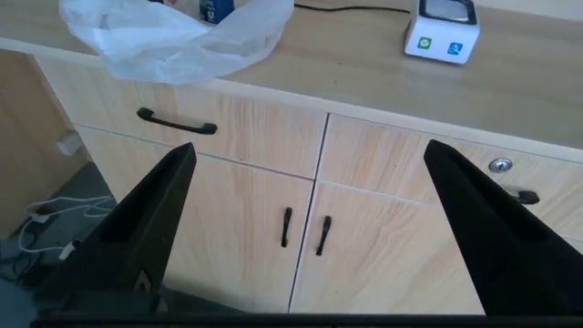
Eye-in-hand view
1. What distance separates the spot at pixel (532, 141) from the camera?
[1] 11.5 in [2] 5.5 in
1
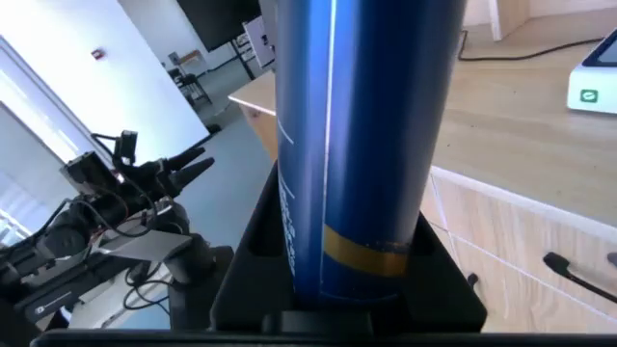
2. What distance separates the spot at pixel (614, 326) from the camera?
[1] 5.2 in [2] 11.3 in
2
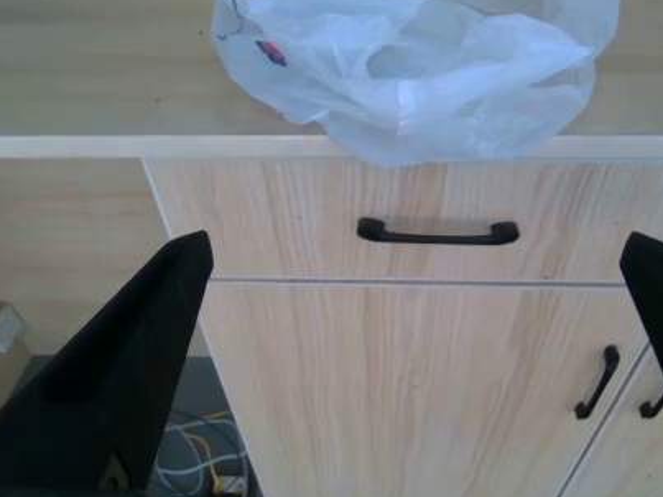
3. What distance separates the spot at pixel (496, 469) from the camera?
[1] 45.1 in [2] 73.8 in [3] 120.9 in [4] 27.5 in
4
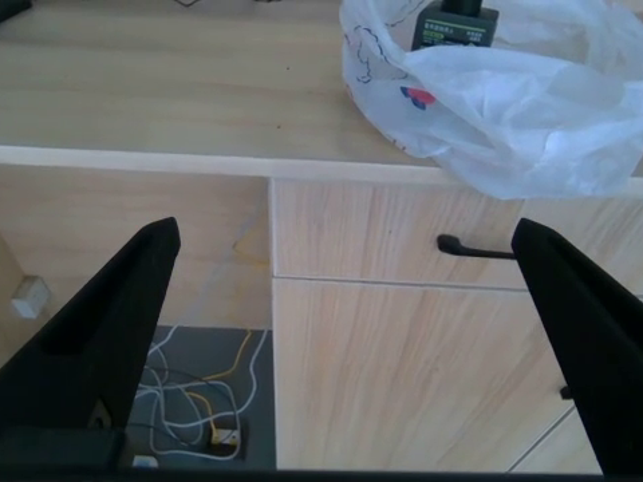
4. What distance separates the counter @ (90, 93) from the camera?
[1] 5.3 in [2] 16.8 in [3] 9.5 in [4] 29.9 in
2
